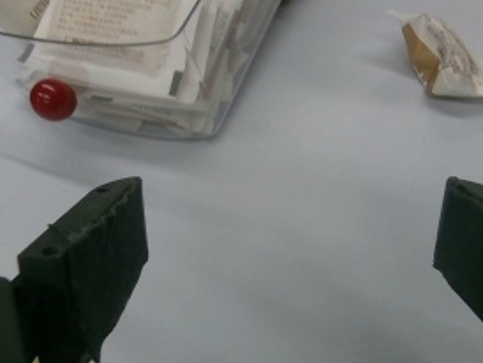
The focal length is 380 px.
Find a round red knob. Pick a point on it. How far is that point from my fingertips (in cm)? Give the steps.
Where the fingertips would meet: at (285, 193), depth ≈ 11.2 cm
Round red knob: at (52, 94), depth ≈ 15.0 cm
Forward = object depth - fingertip depth = 15.0 - 11.2 = 3.8 cm
Right of the fingertips ≈ -8.9 cm
Down from the fingertips ≈ -3.7 cm
Total distance = sqrt(forward^2 + right^2 + down^2) = sqrt(3.8^2 + (-8.9)^2 + (-3.7)^2) = 10.4 cm
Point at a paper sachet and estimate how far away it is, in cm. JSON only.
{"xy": [457, 74], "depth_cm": 16.6}
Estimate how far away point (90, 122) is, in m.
0.190
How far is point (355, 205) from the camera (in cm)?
15.2
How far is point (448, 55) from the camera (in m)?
0.172
